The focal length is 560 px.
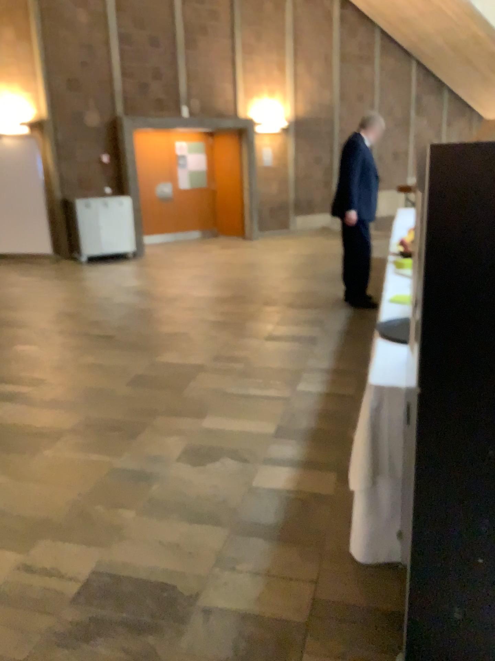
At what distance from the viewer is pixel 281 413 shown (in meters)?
3.42

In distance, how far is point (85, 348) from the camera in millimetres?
4684

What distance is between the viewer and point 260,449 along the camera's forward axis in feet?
9.88

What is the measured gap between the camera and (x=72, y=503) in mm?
2588

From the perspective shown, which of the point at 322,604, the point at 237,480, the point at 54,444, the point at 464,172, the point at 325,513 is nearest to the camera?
the point at 464,172

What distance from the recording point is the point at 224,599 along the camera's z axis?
6.52ft

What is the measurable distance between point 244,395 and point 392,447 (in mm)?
1746

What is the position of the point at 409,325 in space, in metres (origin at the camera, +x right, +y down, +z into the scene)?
(0.48, -0.01, 1.65)

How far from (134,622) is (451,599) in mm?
1078

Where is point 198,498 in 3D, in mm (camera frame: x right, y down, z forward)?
(-234, 793, 2600)

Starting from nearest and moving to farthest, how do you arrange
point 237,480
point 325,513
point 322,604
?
point 322,604 → point 325,513 → point 237,480

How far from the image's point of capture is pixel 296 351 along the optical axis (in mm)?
4480

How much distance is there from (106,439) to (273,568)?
142 cm

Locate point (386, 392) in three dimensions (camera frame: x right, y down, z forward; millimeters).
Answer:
(493, 228, 1982)

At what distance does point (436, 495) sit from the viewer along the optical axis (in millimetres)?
1335

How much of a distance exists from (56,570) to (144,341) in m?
2.82

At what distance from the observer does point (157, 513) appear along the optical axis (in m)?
2.50

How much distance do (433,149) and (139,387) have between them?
3.04 metres

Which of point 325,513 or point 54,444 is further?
point 54,444

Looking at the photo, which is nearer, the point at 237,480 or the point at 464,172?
the point at 464,172

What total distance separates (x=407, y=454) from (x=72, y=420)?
2.43 m

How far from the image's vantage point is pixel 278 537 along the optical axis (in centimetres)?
231
